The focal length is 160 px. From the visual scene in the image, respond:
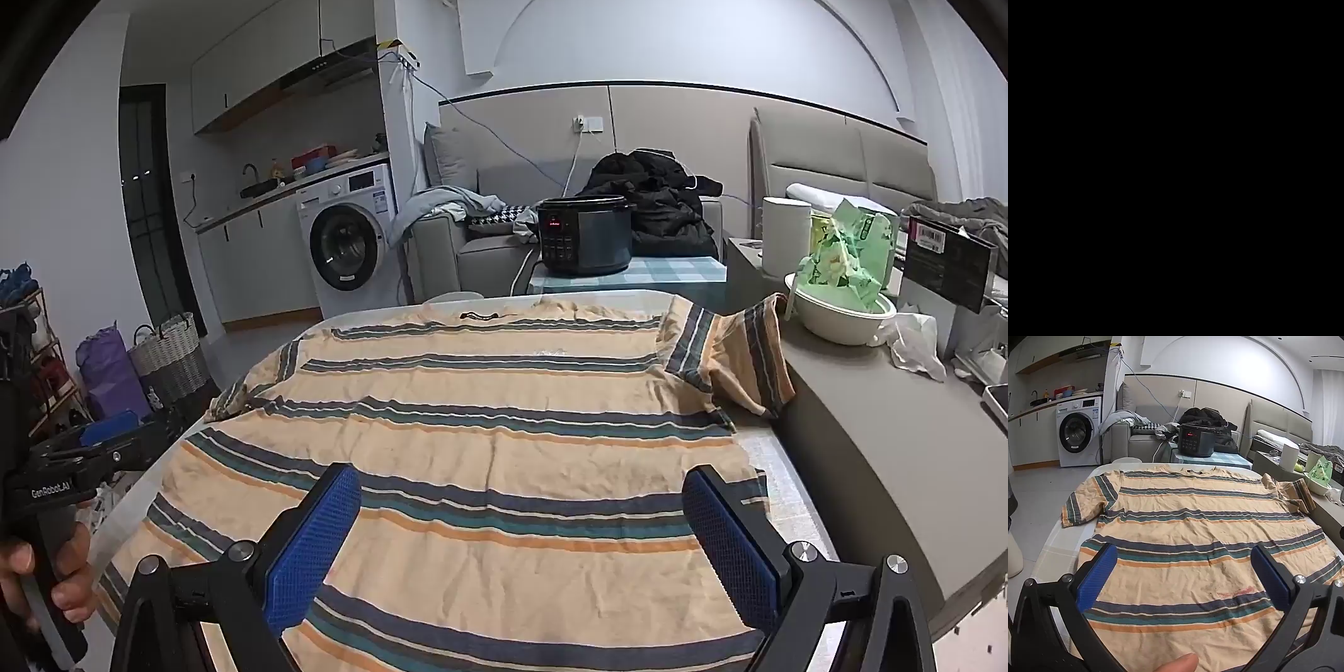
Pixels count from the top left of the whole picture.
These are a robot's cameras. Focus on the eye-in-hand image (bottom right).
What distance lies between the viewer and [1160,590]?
0.666 ft

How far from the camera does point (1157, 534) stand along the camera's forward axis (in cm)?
30.5

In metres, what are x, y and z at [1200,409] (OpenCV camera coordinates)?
(0.417, -1.682, 2.444)

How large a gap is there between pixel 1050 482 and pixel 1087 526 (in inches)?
70.14

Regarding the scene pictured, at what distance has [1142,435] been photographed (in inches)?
68.30

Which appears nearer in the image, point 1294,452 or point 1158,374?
point 1294,452

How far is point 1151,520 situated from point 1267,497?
0.371m

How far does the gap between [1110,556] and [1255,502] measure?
1.363ft

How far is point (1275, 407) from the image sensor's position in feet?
7.772

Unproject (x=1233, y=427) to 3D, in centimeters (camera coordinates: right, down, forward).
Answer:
(79.5, -107.6, 195.0)

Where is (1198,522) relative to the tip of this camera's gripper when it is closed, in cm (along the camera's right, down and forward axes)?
(4.1, 0.8, 19.8)

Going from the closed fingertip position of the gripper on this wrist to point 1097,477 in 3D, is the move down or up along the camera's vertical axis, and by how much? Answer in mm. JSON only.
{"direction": "up", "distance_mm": 109}

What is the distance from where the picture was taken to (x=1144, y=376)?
199.5cm

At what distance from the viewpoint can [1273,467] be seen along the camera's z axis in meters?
0.774

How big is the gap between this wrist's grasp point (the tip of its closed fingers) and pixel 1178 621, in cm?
12.2

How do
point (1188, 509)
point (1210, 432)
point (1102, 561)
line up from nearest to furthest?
1. point (1102, 561)
2. point (1188, 509)
3. point (1210, 432)

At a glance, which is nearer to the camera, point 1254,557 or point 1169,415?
point 1254,557

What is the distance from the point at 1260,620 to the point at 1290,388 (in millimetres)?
4230

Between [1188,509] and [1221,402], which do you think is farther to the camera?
[1221,402]

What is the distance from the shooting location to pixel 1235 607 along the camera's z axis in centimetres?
17.4

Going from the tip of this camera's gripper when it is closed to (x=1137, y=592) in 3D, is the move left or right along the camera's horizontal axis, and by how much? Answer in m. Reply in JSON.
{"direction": "left", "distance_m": 0.061}

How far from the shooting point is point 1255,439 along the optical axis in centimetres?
240.4

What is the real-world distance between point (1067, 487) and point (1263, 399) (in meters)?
3.610

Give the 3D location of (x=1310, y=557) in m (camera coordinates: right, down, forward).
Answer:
(0.282, 0.118, 0.234)

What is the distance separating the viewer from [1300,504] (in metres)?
0.393

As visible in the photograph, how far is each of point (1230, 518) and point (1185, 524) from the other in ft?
0.342

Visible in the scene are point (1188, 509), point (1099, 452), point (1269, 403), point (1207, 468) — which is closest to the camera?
point (1188, 509)
